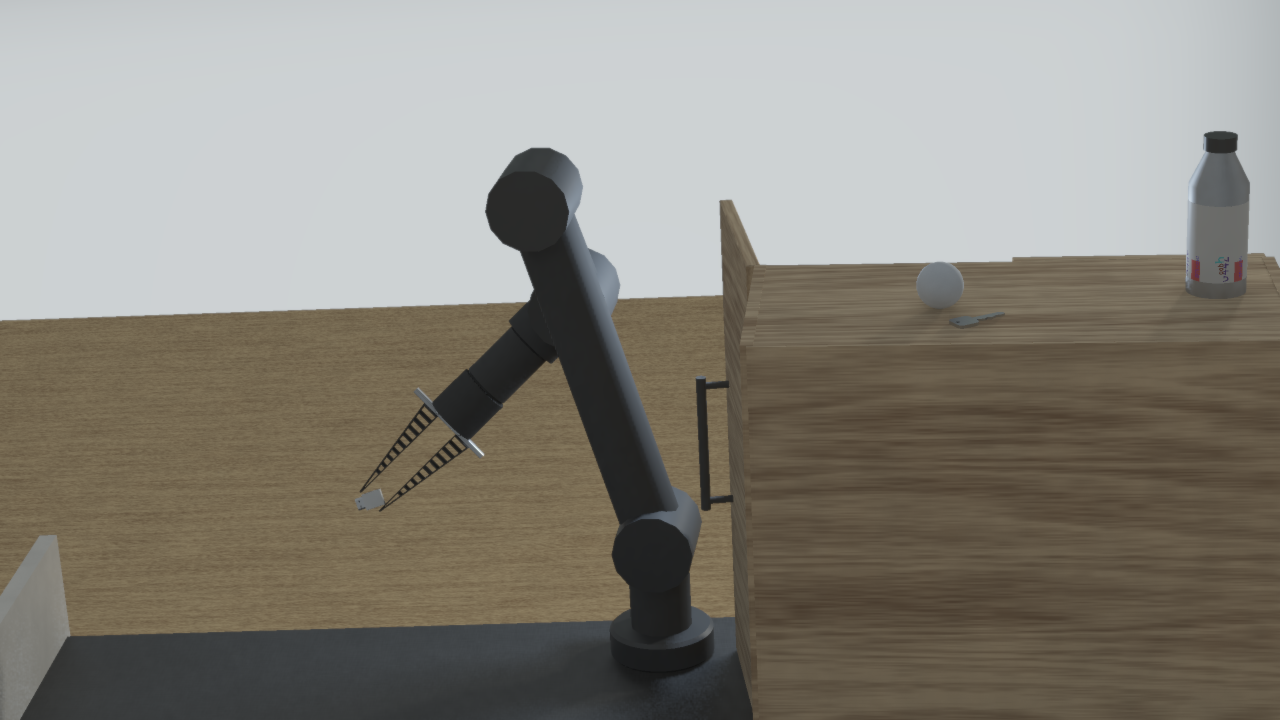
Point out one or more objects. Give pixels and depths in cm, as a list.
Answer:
- ball (940, 285): 221.7 cm
- bottle (1218, 221): 220.7 cm

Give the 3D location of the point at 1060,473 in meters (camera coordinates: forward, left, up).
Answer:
(2.179, -0.371, -0.100)

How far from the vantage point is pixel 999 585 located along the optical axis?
222.1cm

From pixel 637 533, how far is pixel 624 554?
30mm

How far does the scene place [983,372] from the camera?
2155mm

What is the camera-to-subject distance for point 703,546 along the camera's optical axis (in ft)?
17.537

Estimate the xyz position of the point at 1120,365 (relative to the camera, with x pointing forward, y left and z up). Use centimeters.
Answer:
(214.0, -41.6, -0.5)

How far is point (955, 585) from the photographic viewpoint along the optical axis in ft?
7.300

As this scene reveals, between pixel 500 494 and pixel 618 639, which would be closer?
pixel 618 639

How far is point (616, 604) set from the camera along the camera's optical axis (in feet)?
16.694

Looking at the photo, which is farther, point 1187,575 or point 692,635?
point 692,635

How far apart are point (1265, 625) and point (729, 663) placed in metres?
0.727

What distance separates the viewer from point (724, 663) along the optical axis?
2.764 m

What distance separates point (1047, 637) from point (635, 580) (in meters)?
0.614

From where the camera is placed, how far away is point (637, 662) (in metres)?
2.748

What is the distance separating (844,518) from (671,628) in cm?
58.3

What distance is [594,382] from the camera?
2664mm

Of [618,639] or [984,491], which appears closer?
[984,491]
